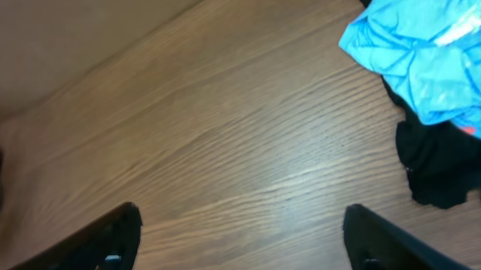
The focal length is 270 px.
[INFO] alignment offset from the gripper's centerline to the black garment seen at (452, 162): 24.4 cm to the right; 10.3 cm down
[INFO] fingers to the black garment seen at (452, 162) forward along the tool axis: 19.2 cm
